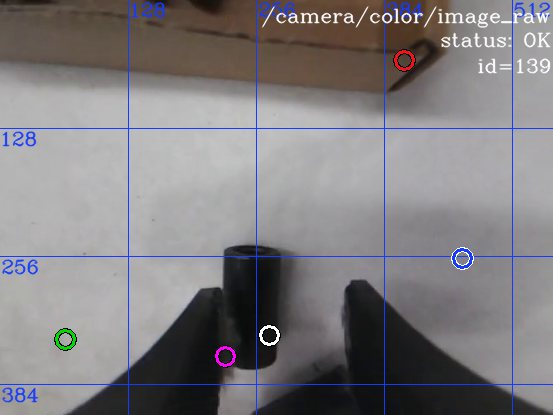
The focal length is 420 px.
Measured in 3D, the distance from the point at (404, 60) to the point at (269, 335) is eight centimetres.
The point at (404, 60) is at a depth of nine centimetres.
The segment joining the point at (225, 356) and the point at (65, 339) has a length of six centimetres.
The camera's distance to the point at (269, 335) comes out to thirteen centimetres.
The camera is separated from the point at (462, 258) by thirteen centimetres.
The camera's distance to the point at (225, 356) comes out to twelve centimetres.
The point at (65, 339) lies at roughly fourteen centimetres from the camera.
